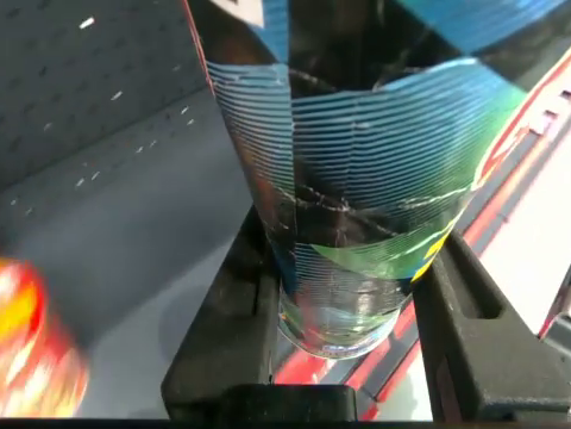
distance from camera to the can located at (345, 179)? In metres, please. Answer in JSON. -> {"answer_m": 0.053}
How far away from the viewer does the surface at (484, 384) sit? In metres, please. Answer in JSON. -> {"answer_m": 0.064}
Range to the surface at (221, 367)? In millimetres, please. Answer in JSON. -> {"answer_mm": 72}
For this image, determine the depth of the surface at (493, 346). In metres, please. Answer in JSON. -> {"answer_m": 0.071}
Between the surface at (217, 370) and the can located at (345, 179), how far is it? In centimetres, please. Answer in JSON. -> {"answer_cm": 4.3}
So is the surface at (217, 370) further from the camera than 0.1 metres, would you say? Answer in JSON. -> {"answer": false}
